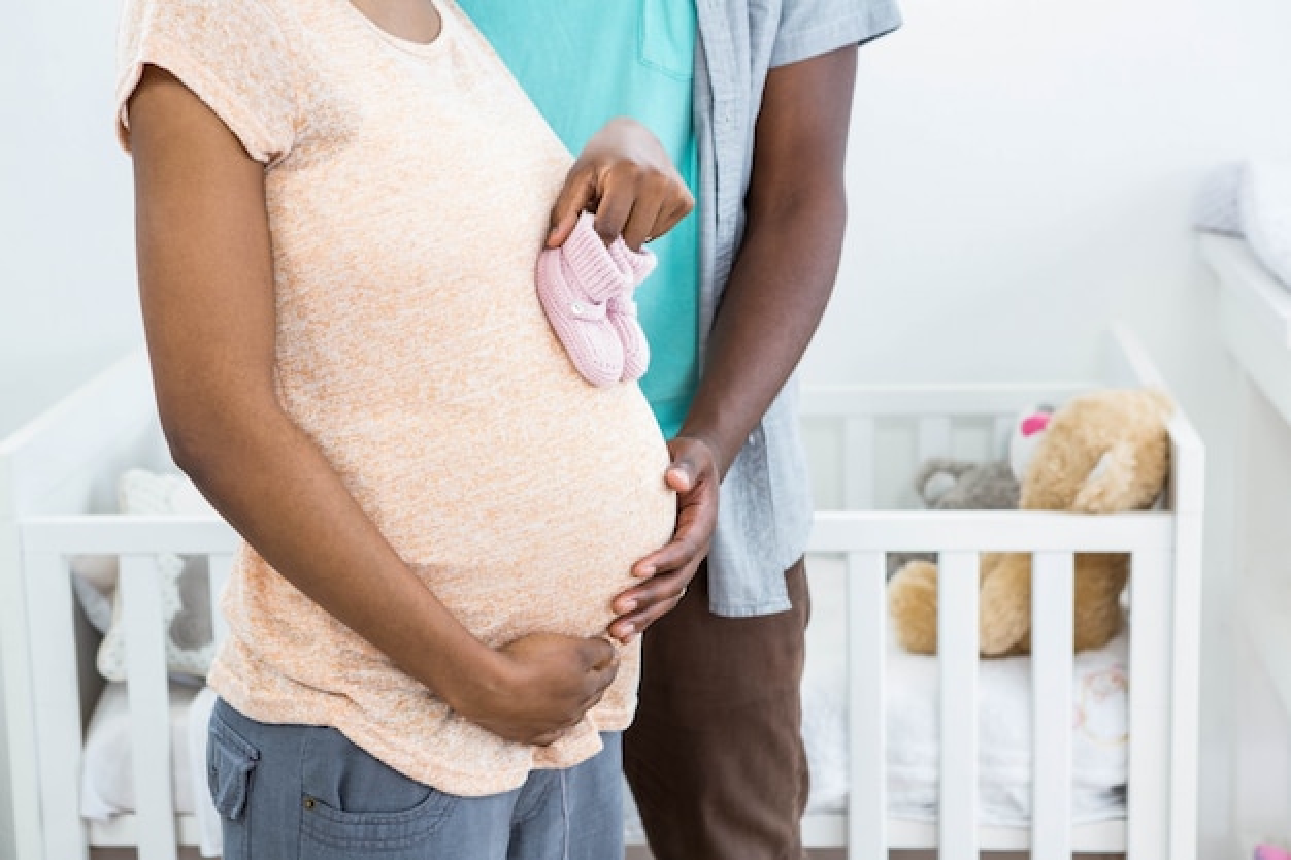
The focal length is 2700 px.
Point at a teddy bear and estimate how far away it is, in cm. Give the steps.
Location: (1058, 479)
Edge pixels: (933, 652), (1168, 397)
Span in the image = √((1168 − 933)² + (652 − 397)²) = 347 px
Real span ≈ 34.0 cm
Distance = focal length × real span / span in the image = 2700 × 34.0 / 347 = 264.6 cm
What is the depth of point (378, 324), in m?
1.671
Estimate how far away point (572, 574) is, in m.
1.762
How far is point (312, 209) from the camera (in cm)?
164.9
